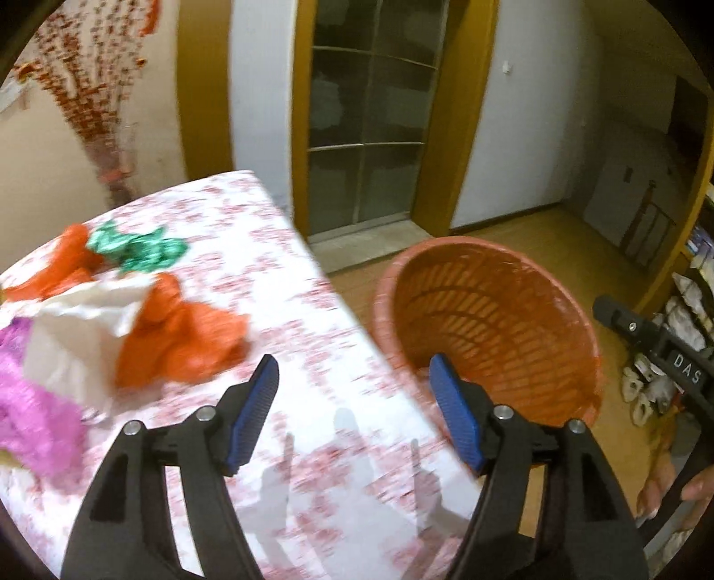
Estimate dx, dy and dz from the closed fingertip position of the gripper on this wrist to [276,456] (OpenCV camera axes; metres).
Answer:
(-0.047, 0.064, 0.008)

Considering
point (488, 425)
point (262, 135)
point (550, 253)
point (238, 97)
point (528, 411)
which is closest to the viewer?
point (488, 425)

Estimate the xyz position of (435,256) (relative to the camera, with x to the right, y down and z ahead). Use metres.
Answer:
(0.102, -0.045, 0.336)

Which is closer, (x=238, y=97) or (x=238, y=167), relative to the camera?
(x=238, y=97)

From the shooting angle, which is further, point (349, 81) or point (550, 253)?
point (550, 253)

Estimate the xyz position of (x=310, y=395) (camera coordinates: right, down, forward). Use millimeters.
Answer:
(-30, 69, 171)

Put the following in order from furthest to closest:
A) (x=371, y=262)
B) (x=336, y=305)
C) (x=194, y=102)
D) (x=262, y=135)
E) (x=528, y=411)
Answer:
(x=371, y=262), (x=262, y=135), (x=194, y=102), (x=528, y=411), (x=336, y=305)

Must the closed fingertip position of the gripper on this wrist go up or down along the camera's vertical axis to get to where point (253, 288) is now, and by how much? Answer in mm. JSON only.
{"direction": "up", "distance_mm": 38}

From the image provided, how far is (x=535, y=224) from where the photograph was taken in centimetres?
223.8

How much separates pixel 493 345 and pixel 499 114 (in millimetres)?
1581

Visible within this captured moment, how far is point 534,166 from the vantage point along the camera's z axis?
73.51 inches

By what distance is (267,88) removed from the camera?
0.653 m

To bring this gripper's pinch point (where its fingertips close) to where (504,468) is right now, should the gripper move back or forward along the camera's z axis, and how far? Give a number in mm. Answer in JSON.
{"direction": "back", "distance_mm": 82}

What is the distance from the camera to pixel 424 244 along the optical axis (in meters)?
0.322

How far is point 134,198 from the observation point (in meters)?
0.418

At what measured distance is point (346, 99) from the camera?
1079 millimetres

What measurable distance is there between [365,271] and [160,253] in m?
1.259

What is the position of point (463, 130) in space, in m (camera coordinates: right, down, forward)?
(0.597, -0.880, 1.232)

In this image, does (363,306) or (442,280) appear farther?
(363,306)

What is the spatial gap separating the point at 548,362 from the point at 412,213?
5.481 ft

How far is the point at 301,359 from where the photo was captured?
19.1 cm

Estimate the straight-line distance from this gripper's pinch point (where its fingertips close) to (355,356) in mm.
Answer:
68

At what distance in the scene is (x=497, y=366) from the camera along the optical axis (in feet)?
1.326

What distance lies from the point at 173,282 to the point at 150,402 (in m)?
0.096

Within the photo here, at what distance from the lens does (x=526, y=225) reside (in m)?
2.161

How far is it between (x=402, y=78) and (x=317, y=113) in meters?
0.529

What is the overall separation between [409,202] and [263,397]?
186.7 centimetres
